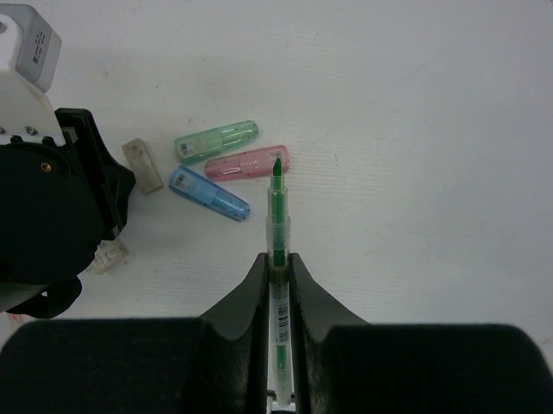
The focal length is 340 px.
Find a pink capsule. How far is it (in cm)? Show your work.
Pixel: (251, 164)
Edges: (205, 171), (288, 158)
Apparent size = √((288 - 205)² + (171 - 158)²) = 84 px
Actual size ≈ 8.4 cm
Depth = focal length · actual size / apparent size = 340 · 8.4 / 84 = 34.0 cm
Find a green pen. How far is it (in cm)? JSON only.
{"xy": [277, 219], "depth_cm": 12.7}
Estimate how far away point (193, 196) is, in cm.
33.5
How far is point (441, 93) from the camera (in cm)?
35.0
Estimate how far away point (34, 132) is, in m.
0.195
